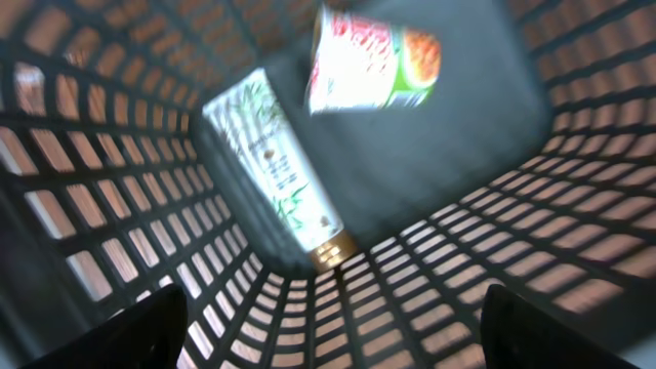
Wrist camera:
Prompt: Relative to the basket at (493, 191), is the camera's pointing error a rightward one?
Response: No

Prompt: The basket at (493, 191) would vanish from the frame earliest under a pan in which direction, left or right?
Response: Left

